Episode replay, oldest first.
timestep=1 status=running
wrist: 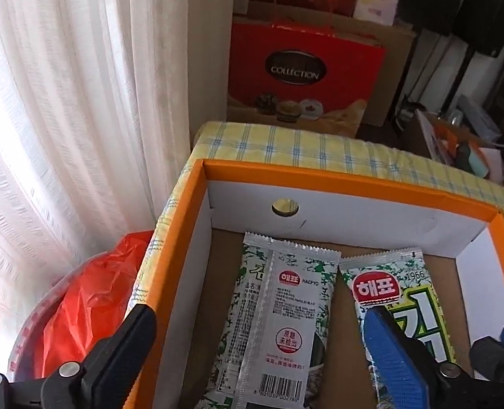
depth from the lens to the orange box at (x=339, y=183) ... 19.2 cm
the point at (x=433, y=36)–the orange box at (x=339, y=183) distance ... 95.5 cm
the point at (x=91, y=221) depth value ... 37.0 cm
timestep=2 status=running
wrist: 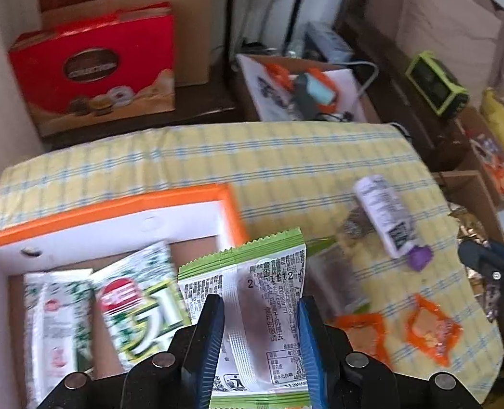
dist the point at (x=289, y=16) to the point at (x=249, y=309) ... 100.3 cm
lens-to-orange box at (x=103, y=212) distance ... 20.3 cm
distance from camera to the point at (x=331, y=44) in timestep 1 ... 47.2 cm
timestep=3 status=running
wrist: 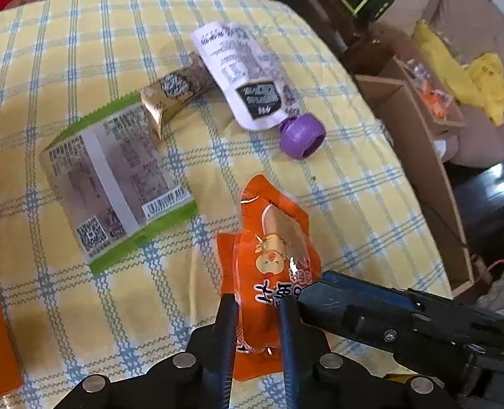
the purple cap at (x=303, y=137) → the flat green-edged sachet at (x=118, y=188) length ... 11.0 cm
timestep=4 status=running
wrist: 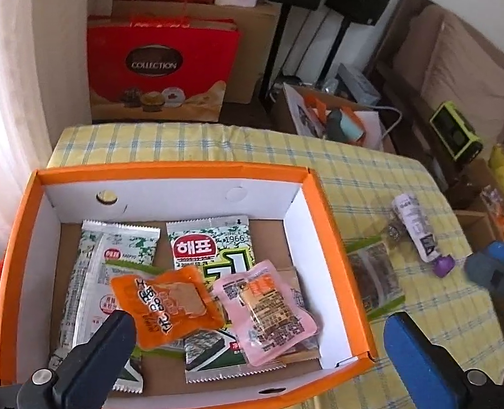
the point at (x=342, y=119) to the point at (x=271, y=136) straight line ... 44.0 cm
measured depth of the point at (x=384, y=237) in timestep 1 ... 22.4 cm
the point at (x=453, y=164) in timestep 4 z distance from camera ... 58.7 cm
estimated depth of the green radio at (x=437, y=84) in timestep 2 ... 50.9 cm
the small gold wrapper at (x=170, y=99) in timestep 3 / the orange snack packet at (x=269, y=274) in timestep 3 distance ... 11.5 cm
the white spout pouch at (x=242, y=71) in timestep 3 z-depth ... 17.8 cm
